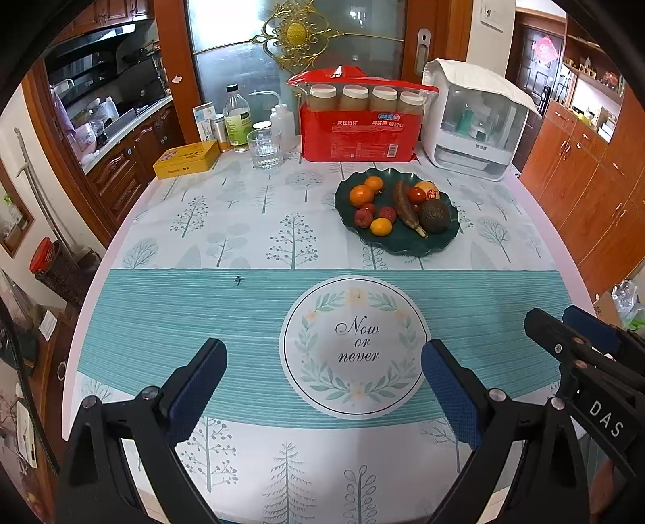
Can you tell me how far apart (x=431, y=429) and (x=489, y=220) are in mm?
444

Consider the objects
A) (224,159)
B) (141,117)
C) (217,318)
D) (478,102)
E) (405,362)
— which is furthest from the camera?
(141,117)

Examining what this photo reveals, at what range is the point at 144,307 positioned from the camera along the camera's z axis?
1.115ft

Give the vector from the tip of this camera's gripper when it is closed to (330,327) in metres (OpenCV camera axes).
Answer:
(0.013, 0.037, 0.197)

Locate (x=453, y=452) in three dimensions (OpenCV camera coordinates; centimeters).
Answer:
(16.7, 22.6, 21.9)

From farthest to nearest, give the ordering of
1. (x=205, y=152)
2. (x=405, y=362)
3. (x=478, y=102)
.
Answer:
(x=205, y=152) → (x=478, y=102) → (x=405, y=362)

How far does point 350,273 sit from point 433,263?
143 mm

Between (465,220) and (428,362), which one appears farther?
(465,220)

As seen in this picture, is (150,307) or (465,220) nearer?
(150,307)

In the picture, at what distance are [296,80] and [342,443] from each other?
2.011ft

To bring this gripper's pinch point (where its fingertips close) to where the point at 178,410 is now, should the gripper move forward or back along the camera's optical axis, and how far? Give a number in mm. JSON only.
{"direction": "back", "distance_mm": 66}

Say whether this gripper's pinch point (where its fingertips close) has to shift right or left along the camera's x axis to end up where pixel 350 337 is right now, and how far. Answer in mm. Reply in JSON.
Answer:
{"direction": "right", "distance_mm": 39}

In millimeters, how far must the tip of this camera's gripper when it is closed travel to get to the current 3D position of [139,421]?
98

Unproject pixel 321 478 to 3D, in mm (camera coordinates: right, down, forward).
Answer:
(0, 236, 214)

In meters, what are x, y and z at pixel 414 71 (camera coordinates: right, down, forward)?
(0.265, -0.575, 0.497)

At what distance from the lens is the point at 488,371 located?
0.28 m

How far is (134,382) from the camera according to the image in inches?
10.51

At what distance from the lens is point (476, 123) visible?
44.0 centimetres

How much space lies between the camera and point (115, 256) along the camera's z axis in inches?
15.96

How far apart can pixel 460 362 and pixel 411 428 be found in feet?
0.38

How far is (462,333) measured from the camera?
31.3cm

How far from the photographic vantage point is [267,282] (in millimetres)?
367

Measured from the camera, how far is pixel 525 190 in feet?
1.79

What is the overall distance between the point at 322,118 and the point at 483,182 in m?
0.46

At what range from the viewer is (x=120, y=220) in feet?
3.68

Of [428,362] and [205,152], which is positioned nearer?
[428,362]

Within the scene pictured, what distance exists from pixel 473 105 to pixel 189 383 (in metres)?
0.69
